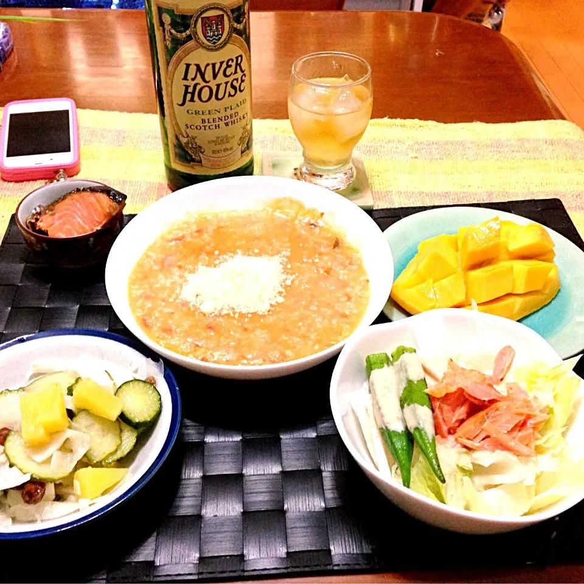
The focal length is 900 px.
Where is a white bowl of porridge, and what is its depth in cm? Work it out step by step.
Location: (249, 276)
Endpoints: (105, 281), (392, 269)
Size in pixels = √((392 - 105)² + (281 - 269)²) = 287 px
Physical size ≈ 20.5 cm
Distance from the camera = focal length × physical size / size in pixels = 900 × 20.5 / 287 = 64.3 cm
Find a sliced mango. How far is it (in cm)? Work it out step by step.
Location: (482, 271)
Endpoints: (395, 281), (553, 261)
Size in pixels = √((553 - 395)² + (281 - 261)²) = 159 px
Physical size ≈ 11.0 cm
Distance from the camera = focal length × physical size / size in pixels = 900 × 11.0 / 159 = 62.3 cm
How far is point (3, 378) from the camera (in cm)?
55.8
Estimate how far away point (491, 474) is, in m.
0.506
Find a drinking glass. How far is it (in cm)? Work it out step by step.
Location: (329, 114)
Endpoints: (326, 187), (333, 51)
Size in pixels = √((333 - 326)² + (187 - 51)²) = 136 px
Physical size ≈ 11.0 cm
Distance from the camera = focal length × physical size / size in pixels = 900 × 11.0 / 136 = 72.8 cm
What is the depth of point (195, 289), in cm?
63.0
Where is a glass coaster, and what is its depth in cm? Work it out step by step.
Location: (293, 163)
Endpoints: (261, 158), (370, 190)
Size in pixels = √((370 - 261)² + (190 - 158)²) = 114 px
Physical size ≈ 9.7 cm
Distance from the camera = focal length × physical size / size in pixels = 900 × 9.7 / 114 = 76.6 cm
